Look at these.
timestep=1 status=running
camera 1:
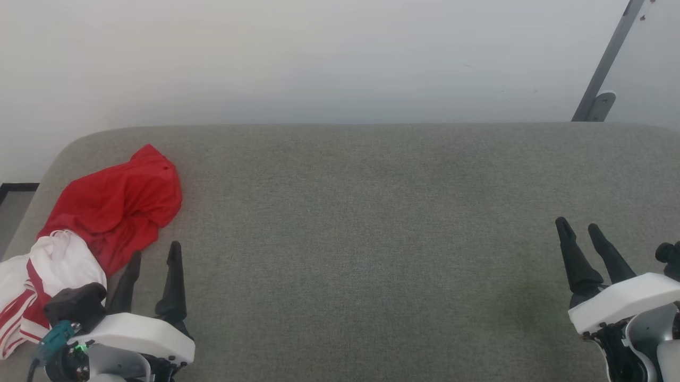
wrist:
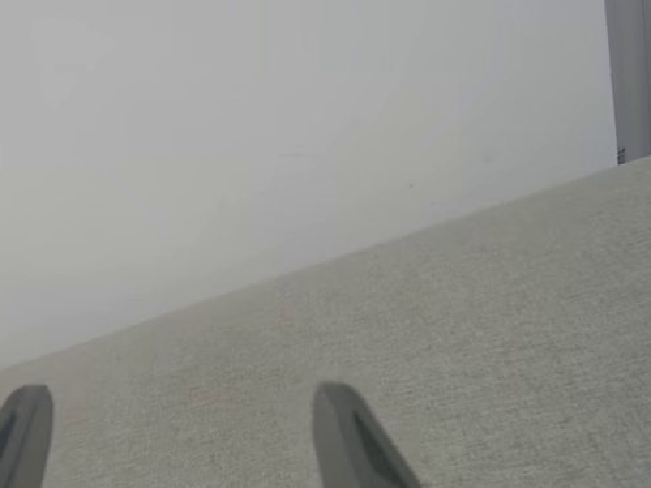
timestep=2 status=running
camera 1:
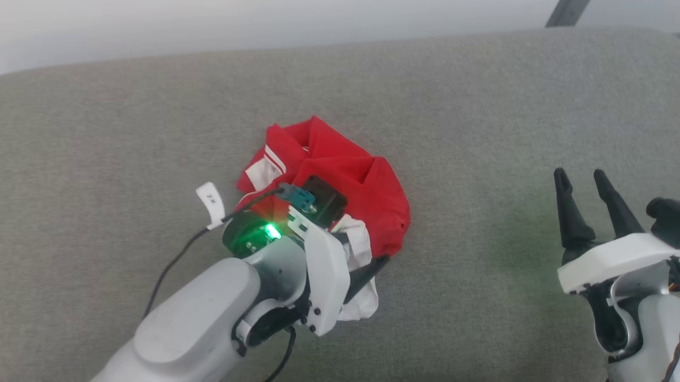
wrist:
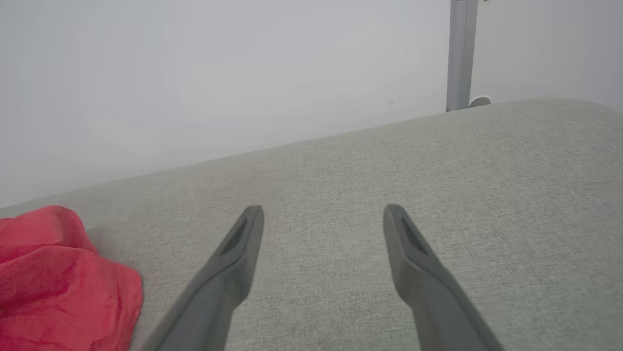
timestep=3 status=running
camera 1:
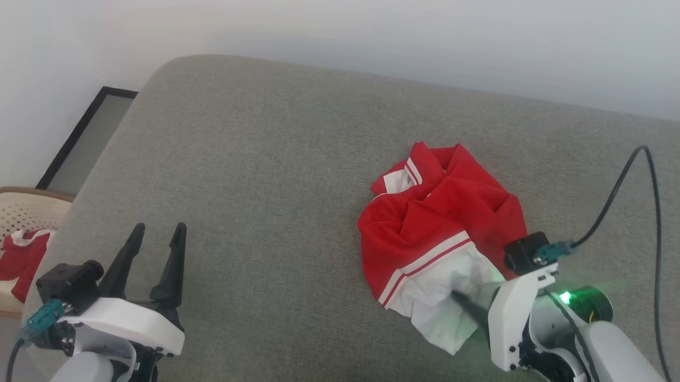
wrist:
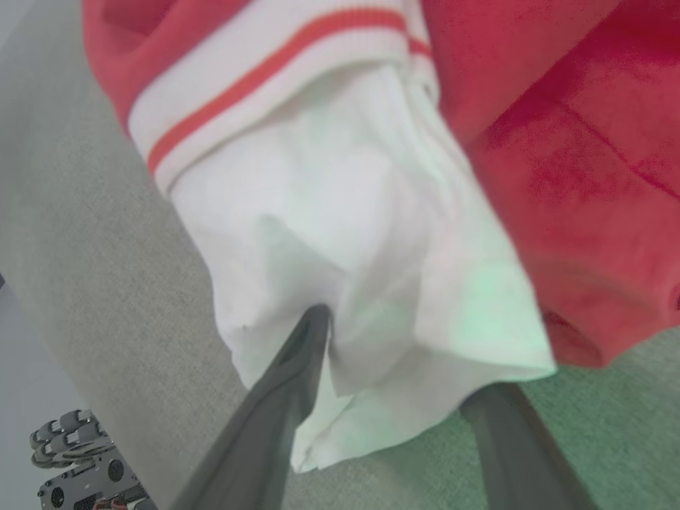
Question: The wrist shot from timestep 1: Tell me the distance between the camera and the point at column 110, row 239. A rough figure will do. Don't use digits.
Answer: Five hundred ninety-five millimetres

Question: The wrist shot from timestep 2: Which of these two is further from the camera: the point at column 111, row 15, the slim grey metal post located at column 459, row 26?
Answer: The slim grey metal post located at column 459, row 26

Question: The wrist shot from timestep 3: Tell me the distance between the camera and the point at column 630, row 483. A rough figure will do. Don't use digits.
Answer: Ninety-two millimetres

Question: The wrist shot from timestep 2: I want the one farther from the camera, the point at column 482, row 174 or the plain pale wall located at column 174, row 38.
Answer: The plain pale wall located at column 174, row 38

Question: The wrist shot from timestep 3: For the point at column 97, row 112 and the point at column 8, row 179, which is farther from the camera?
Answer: The point at column 8, row 179

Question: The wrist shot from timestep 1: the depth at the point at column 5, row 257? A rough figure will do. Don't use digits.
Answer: Five hundred eighty-six millimetres

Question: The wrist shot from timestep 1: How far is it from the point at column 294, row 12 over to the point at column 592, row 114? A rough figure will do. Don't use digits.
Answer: Two hundred sixty-five millimetres

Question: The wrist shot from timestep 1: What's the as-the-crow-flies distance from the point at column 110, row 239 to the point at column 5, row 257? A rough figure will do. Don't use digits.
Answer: One hundred eight millimetres

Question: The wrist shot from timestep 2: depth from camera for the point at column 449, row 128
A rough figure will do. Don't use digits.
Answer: Three hundred forty-one millimetres

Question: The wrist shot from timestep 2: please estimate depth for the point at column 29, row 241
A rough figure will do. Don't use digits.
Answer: Two hundred thirty-four millimetres

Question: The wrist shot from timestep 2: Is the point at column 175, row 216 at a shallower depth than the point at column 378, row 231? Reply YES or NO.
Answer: NO

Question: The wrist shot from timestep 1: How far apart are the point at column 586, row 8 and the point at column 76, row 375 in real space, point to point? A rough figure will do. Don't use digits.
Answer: Four hundred eighty-three millimetres

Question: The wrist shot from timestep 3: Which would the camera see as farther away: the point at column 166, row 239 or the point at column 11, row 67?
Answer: The point at column 11, row 67

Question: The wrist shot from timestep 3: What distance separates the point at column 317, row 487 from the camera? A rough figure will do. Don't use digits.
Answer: One hundred thirty-two millimetres

